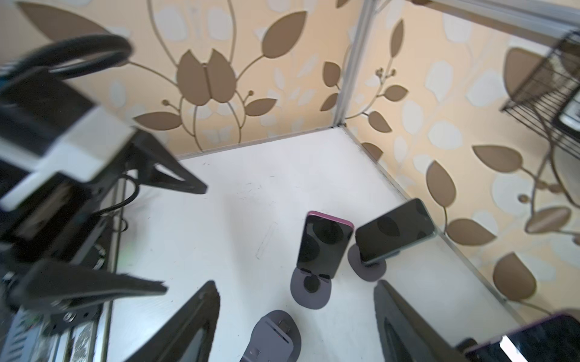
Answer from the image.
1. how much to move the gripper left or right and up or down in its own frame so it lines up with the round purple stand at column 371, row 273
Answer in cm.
Right by 16.5 cm / down by 29.1 cm
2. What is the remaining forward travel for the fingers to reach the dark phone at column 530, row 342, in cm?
~8.4 cm
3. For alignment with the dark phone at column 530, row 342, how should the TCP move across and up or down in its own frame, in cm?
Right by 31.7 cm / down by 22.7 cm
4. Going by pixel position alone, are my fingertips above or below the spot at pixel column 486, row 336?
Above
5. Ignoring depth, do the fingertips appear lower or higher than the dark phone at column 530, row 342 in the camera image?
Higher
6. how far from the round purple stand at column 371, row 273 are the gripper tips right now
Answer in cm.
~41.3 cm
